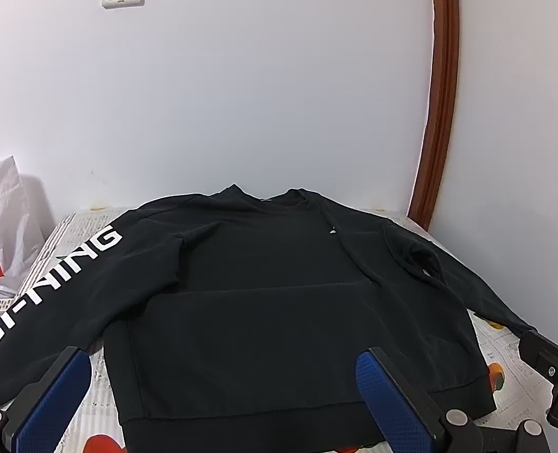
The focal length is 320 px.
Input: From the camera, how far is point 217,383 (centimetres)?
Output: About 29.6 centimeters
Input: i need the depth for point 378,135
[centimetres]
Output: About 78.2 centimeters
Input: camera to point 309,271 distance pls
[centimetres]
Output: About 52.0 centimeters
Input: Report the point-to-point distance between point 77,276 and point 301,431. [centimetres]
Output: About 39.0 centimeters
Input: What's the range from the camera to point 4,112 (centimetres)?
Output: About 48.0 centimeters
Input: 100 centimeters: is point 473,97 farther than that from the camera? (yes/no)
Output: No
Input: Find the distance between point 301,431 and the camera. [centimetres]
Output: About 26.2 centimeters
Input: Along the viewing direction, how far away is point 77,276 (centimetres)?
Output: About 41.8 centimeters
